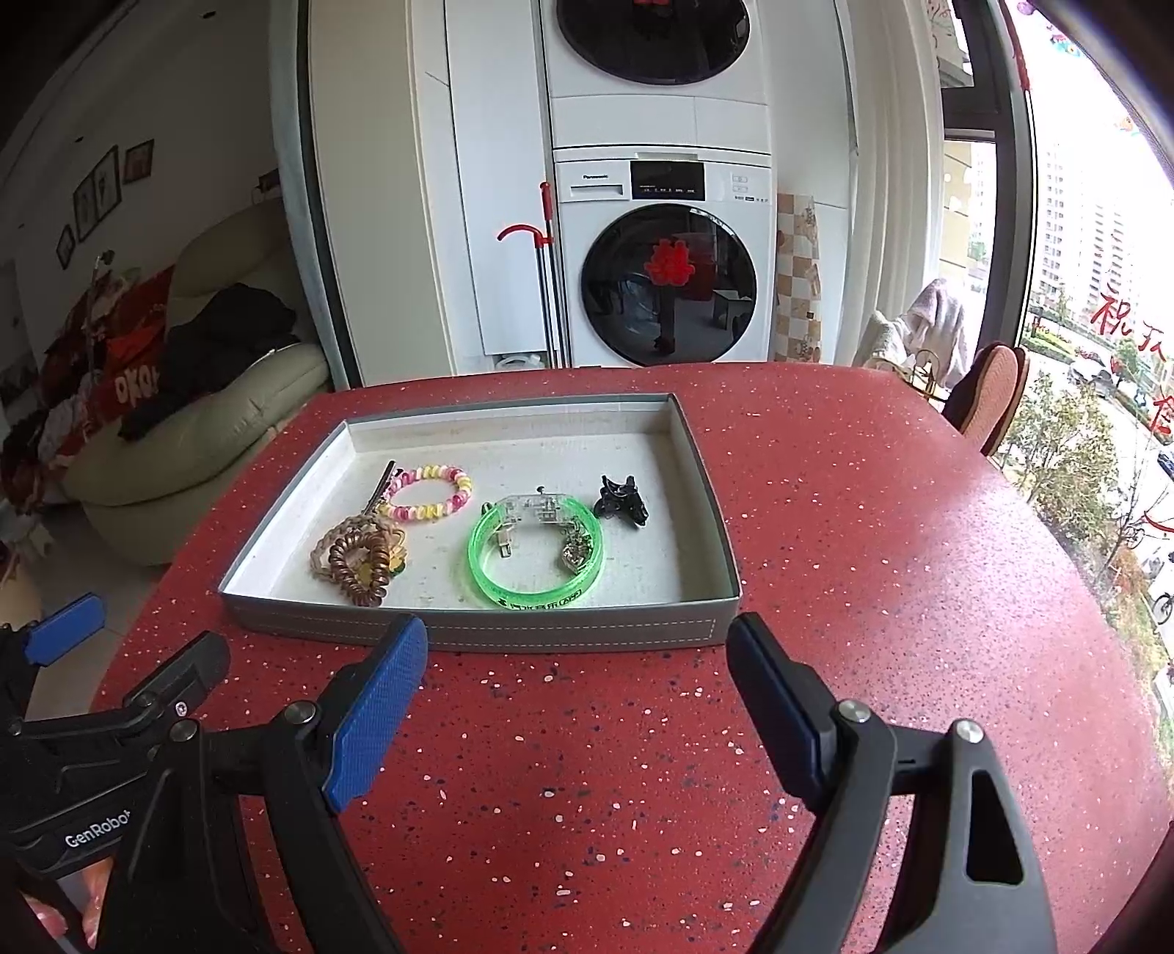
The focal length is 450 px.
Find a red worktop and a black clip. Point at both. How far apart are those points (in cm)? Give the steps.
Red worktop: at (844, 514), depth ≈ 27.1 cm
Black clip: at (622, 501), depth ≈ 27.7 cm
Offset across the image ≈ 15.7 cm
Depth offset = 27.7 − 27.1 = 0.6 cm
Total distance = √(offset across the image² + depth offset²) = √(15.7² + 0.6²) = 15.7 cm
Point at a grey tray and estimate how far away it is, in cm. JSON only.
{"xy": [470, 632], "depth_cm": 20.1}
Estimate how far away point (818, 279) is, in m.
1.11
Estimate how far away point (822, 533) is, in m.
0.26
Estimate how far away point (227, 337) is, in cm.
91.5
